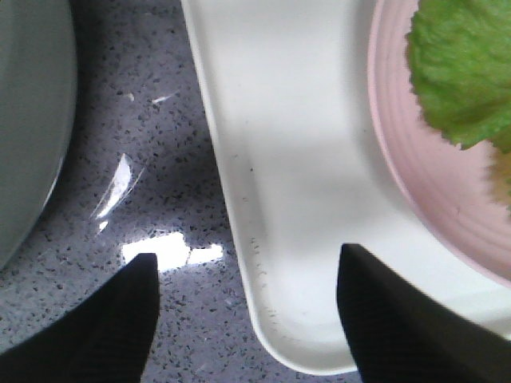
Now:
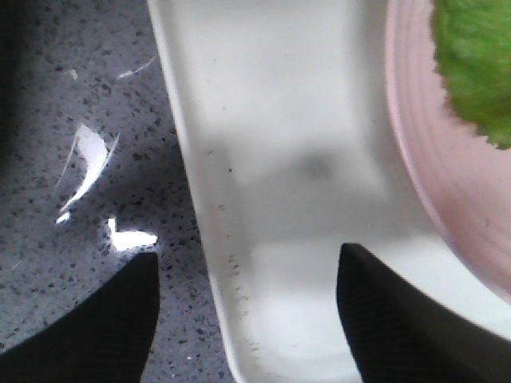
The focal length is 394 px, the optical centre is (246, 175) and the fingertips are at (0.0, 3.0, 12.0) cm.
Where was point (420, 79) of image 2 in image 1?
[399, 98]
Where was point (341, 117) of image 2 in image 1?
[338, 128]
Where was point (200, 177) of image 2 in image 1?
[228, 175]
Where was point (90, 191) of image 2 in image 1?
[142, 187]
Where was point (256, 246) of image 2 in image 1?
[273, 229]
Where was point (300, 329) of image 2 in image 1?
[309, 298]
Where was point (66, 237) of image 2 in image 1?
[122, 223]
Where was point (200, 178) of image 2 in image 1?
[228, 176]
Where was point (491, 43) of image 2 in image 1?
[454, 69]
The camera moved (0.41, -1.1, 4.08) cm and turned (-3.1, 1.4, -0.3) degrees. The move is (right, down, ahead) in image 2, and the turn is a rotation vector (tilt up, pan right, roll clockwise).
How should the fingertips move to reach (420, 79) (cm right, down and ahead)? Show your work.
Match in image 1: (399, 98)
Lens distortion: small
Corrected for the turn = (399, 98) rotated by (3.1, -1.4, 0.3) degrees = (390, 77)
Parallax in x = 390 - 420 = -30 px
Pixels from centre = 390 - 246 = 144 px
Depth = (focal length * move right - pixels from centre * move ahead) / parallax = (394 * 0.41 - 144 * 4.08) / (-30) = (161.54 - 587.52) / (-30) = -425.98 / (-30) = 14.2 cm
Right of the camera = (x - centre x) * depth / focal length = (420 - 246) * 14.2 / 394 = 6.3 cm
Down from the camera = (y - centre y) * depth / focal length = (79 - 175) * 14.2 / 394 = -3.5 cm
From the fingertips = (right, down, depth) - fingertips = (6.3, -3.5, 14.2) - (0.0, 3.0, 12.0) = (6.3, -6.5, 2.2) cm
Between the fingers? no
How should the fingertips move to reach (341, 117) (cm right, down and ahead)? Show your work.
Match in image 1: (338, 128)
Lens distortion: small
Corrected for the turn = (338, 128) rotated by (3.1, -1.4, 0.3) degrees = (329, 107)
Parallax in x = 329 - 341 = -12 px
Pixels from centre = 329 - 246 = 83 px
Depth = (focal length * move right - pixels from centre * move ahead) / parallax = (394 * 0.41 - 83 * 4.08) / (-12) = (161.54 - 338.64) / (-12) = -177.1 / (-12) = 14.8 cm
Right of the camera = (x - centre x) * depth / focal length = (341 - 246) * 14.8 / 394 = 3.6 cm
Down from the camera = (y - centre y) * depth / focal length = (117 - 175) * 14.8 / 394 = -2.2 cm
From the fingertips = (right, down, depth) - fingertips = (3.6, -2.2, 14.8) - (0.0, 3.0, 12.0) = (3.6, -5.2, 2.8) cm
Between the fingers? no
